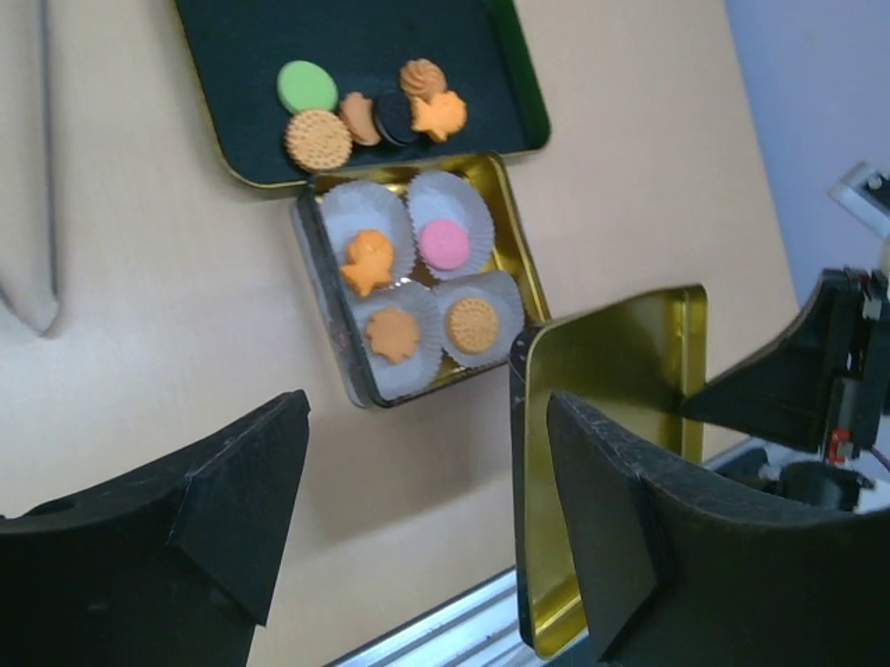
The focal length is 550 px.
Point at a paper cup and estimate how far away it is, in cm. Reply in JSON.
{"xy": [492, 285], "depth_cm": 46.9}
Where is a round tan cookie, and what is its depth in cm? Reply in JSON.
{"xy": [474, 325], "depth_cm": 45.9}
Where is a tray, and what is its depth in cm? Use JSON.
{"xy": [363, 40], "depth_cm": 45.5}
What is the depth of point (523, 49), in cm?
52.3
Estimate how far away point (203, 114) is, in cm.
38.8
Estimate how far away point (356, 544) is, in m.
0.408
